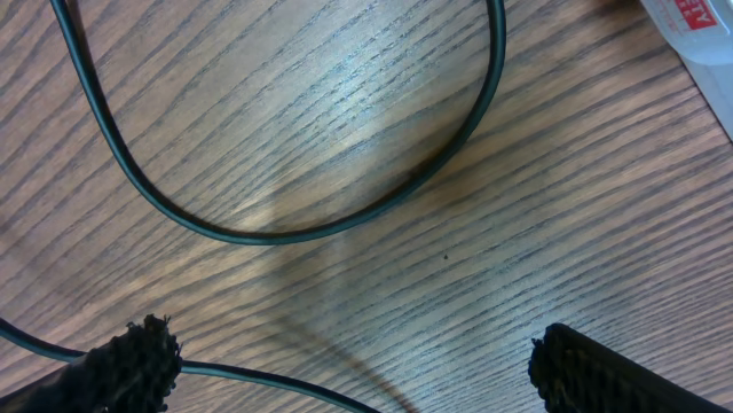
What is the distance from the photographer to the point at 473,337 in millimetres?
155

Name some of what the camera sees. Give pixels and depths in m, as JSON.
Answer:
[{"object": "socket", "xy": [693, 28], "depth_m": 0.087}]

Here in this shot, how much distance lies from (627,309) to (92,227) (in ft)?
0.743

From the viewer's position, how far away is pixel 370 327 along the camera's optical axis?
0.522 ft

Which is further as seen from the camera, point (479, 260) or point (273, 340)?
point (273, 340)

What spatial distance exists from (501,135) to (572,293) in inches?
2.69

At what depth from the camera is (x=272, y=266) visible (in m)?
0.158

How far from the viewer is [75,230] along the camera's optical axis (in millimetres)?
165

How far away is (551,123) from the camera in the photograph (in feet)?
0.429

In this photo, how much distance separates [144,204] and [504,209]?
0.148 metres

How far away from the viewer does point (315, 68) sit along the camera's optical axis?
13.6 cm

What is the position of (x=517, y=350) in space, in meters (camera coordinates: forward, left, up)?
(0.154, -0.064, -0.060)

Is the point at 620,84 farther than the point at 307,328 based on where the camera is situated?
No

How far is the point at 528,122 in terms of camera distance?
13.1cm

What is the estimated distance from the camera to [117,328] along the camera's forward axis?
0.576 ft

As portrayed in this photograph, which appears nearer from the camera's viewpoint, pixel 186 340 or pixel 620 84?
pixel 620 84

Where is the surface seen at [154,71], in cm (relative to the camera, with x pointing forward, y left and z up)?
(14.3, 8.1, 5.2)

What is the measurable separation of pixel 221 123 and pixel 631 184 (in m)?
0.154
